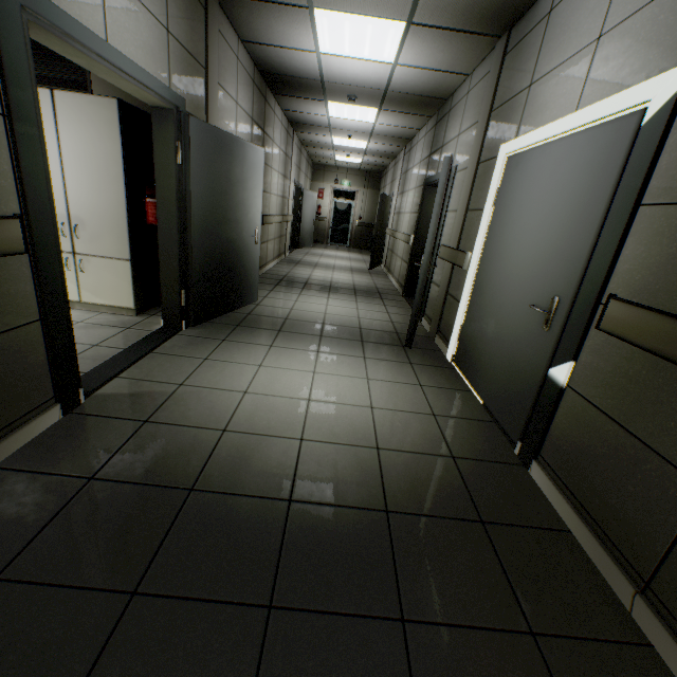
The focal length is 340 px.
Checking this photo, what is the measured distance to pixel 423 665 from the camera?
1150 millimetres

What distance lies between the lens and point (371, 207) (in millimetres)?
15227

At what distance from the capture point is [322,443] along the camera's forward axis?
2.18 metres

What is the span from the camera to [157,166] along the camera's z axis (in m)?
3.12

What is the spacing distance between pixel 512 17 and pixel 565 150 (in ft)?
6.40

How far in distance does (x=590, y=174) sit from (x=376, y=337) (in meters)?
2.68

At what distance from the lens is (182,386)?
8.57 feet

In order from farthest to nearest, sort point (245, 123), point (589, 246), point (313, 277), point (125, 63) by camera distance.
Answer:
1. point (313, 277)
2. point (245, 123)
3. point (125, 63)
4. point (589, 246)

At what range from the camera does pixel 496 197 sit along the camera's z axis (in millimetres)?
3166

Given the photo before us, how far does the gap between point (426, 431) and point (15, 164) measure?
9.18 ft

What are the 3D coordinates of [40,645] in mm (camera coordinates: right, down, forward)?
(-943, 973, 1072)

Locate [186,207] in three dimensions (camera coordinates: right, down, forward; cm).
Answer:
(-149, -128, 332)

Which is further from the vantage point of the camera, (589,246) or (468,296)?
(468,296)

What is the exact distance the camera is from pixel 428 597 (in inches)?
53.8

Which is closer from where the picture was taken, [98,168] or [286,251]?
[98,168]

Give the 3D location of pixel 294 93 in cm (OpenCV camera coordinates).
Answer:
(-78, -435, 602)

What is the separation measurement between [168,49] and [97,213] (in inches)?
66.1

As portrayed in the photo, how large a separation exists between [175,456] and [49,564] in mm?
673

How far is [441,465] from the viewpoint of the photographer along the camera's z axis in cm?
213

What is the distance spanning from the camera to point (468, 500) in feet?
6.18

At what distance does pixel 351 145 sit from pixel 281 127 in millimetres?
2975

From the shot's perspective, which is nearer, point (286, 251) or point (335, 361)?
point (335, 361)

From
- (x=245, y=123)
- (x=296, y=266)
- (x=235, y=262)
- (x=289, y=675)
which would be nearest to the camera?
(x=289, y=675)
